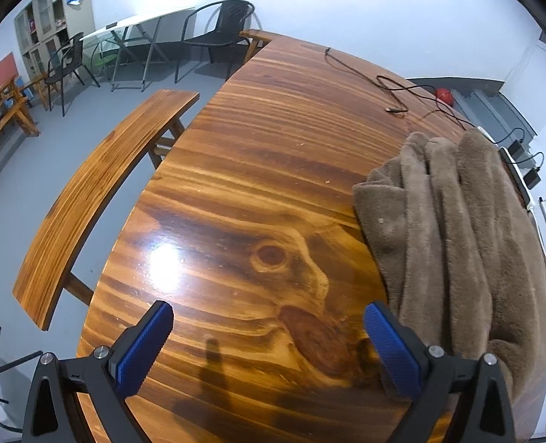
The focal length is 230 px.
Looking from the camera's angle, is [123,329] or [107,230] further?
[107,230]

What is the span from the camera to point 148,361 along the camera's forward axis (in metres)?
0.072

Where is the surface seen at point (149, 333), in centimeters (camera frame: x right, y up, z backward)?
(-5.2, -4.6, -7.8)

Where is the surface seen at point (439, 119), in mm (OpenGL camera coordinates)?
(400, 254, -405)

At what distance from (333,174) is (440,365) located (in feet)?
0.699

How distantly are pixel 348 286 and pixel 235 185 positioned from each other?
136mm

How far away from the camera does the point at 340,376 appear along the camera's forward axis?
14.2 cm

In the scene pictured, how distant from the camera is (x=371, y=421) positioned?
12.2 cm

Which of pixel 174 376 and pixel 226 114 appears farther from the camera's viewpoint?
pixel 226 114

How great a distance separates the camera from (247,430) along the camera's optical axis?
113 millimetres

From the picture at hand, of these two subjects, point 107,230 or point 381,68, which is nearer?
point 381,68

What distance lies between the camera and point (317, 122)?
0.283m

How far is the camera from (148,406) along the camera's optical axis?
0.109 metres

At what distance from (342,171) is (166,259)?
7.77 inches

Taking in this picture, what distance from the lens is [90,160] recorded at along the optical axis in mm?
583

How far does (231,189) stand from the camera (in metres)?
0.210

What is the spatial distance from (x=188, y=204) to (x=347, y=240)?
14.7 cm
